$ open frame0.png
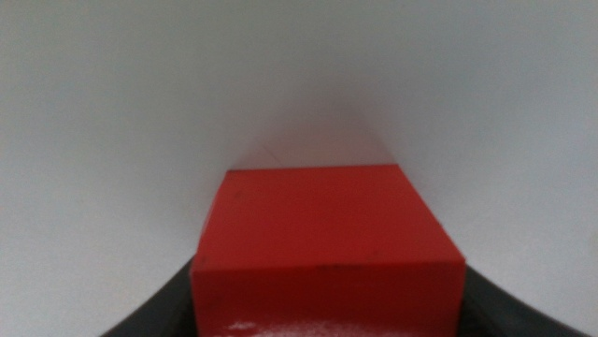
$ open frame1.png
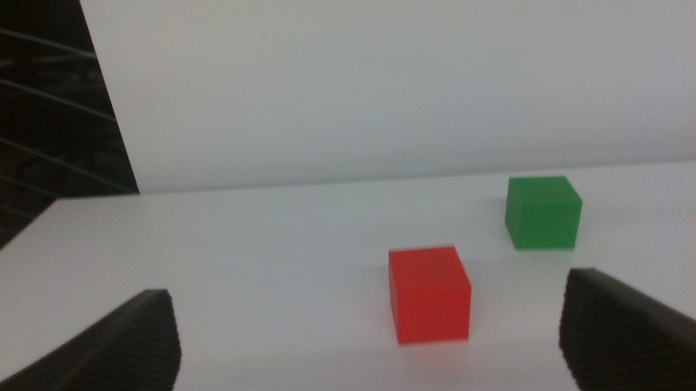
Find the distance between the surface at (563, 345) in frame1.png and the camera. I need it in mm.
121mm
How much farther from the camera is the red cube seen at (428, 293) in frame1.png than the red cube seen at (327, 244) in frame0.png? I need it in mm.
249mm
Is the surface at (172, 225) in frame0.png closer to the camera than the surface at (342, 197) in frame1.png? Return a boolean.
true
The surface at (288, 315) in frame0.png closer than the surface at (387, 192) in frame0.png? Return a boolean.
true
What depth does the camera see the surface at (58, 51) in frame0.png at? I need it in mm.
102mm
